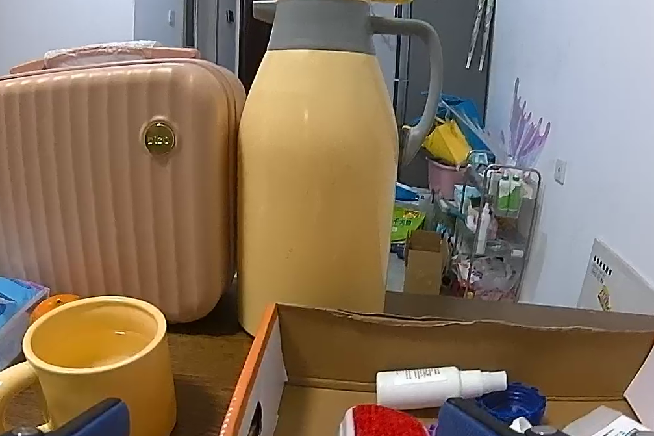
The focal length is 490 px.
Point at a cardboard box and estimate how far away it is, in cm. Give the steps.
Position in the image: (425, 246)
Edges: (404, 260), (445, 264)
Size in the image = √((445 - 404)² + (264 - 260)²) = 41 px
True size ≈ 17.9 cm
Depth = focal length · true size / size in the image = 490 · 17.9 / 41 = 213.9 cm
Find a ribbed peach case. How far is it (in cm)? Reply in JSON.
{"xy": [58, 196], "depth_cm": 38.5}
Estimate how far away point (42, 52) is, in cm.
233.4
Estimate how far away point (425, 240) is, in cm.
214.8
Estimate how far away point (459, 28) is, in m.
2.425
